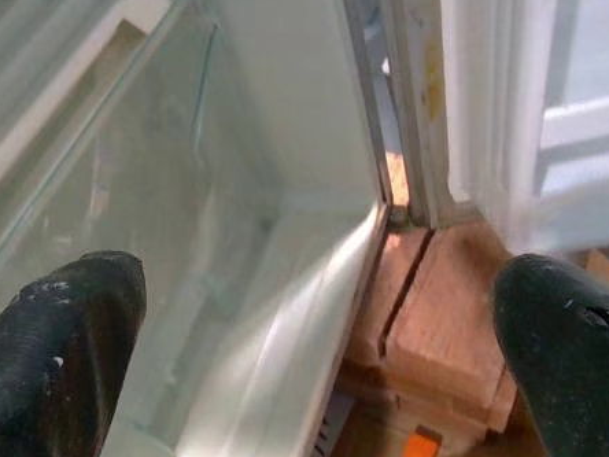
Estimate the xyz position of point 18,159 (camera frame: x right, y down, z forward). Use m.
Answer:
(-0.124, -0.030, 0.237)

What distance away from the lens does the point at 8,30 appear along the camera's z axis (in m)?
0.27

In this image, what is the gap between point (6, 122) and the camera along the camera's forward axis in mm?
227

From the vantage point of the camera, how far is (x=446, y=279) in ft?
1.62

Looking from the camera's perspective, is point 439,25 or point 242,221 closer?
point 439,25

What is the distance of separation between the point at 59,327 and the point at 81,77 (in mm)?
224

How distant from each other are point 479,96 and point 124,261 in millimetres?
266

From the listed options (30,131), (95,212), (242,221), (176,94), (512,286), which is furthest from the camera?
(242,221)

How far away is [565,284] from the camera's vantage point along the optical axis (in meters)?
0.08

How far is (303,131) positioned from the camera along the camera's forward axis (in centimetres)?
42.2

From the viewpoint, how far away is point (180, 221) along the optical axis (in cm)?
36.3

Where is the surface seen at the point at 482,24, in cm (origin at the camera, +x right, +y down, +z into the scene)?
(8.5, -9.8, 27.5)

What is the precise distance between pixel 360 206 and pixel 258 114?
4.67 inches

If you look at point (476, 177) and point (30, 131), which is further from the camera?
point (476, 177)

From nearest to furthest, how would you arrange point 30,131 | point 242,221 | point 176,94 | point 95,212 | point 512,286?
point 512,286 → point 30,131 → point 95,212 → point 176,94 → point 242,221

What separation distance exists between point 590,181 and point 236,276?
0.26m

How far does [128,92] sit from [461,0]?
0.574ft

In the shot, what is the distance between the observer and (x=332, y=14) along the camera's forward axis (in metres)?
0.34

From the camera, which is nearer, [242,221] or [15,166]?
[15,166]

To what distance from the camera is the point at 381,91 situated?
377 mm

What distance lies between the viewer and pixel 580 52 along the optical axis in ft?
1.14

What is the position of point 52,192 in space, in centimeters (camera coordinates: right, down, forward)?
(-11.4, -1.6, 24.9)

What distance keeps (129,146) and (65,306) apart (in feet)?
0.80
